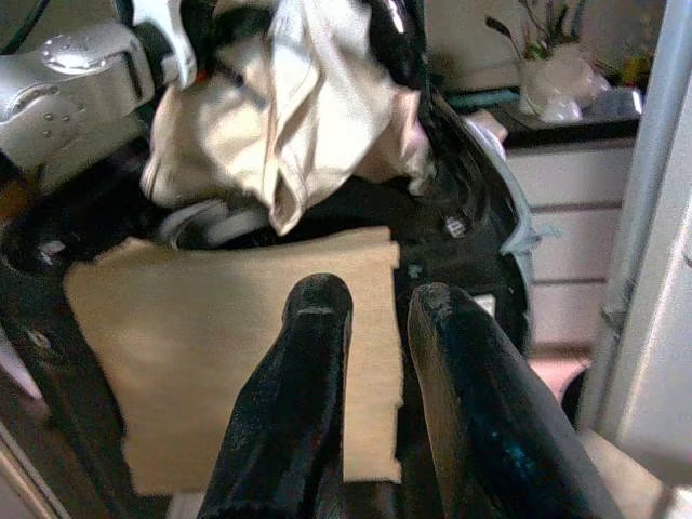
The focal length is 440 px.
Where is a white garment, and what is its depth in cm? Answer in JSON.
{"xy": [318, 114], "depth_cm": 40.2}
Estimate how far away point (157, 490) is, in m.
0.521
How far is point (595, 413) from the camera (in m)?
0.369
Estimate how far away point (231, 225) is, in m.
0.496
